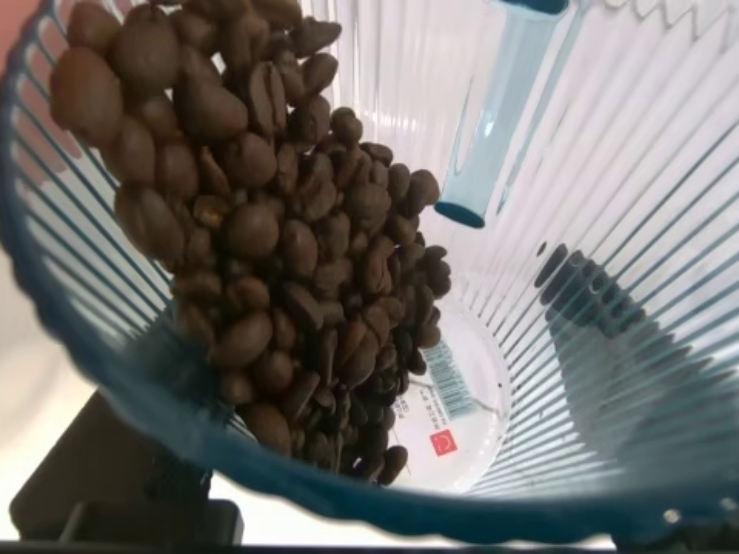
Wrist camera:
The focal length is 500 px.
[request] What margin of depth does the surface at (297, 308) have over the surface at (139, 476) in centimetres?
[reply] 2.3 centimeters
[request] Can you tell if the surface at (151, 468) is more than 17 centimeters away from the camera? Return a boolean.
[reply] false
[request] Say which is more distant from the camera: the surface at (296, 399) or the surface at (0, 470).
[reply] the surface at (0, 470)
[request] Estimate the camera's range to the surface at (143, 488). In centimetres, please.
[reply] 7.2 centimeters
